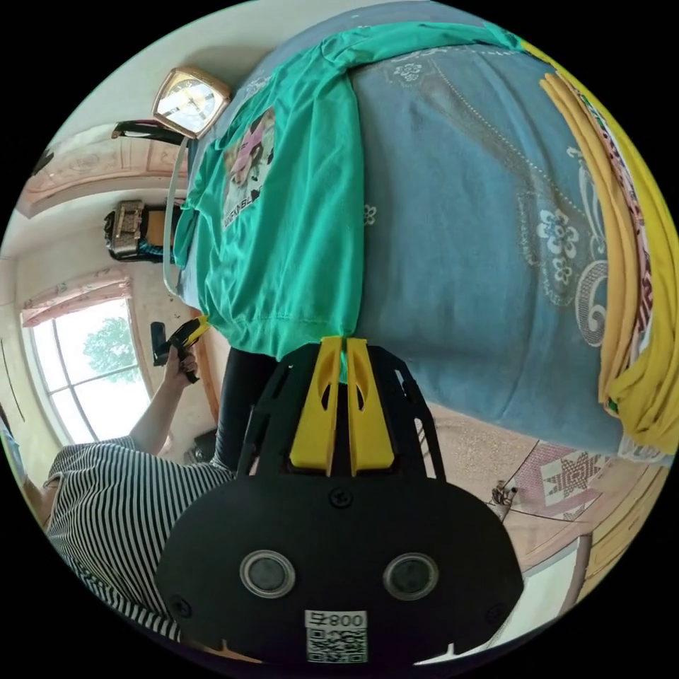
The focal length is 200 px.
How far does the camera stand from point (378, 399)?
0.257 feet

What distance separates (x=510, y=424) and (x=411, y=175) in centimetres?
21.0

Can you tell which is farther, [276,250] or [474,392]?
[276,250]

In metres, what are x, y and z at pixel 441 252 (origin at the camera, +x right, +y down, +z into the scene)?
(0.073, -0.066, 0.123)

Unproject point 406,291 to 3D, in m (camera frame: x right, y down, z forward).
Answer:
(0.052, -0.041, 0.146)

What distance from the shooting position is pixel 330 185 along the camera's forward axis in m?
0.150

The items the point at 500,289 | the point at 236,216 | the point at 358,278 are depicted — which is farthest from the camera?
the point at 236,216

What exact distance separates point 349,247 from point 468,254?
0.094 meters

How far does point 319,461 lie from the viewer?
5.8 centimetres

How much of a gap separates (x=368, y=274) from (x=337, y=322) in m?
0.051

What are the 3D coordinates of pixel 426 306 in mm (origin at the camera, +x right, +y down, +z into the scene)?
(65, -28, 138)

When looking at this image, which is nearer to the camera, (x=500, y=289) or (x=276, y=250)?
(x=500, y=289)

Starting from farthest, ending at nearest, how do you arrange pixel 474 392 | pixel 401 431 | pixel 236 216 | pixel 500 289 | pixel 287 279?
pixel 236 216 → pixel 287 279 → pixel 474 392 → pixel 500 289 → pixel 401 431

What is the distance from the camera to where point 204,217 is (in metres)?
0.379

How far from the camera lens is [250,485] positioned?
0.045 meters

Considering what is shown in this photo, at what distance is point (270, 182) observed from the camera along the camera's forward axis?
20.2cm

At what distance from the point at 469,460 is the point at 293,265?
821mm

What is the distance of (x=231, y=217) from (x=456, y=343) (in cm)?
43.0

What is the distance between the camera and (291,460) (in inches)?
2.32

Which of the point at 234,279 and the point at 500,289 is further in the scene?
the point at 234,279

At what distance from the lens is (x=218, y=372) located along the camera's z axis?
97.26 inches

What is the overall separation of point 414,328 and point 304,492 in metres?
0.134

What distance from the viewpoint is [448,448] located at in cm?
61.3
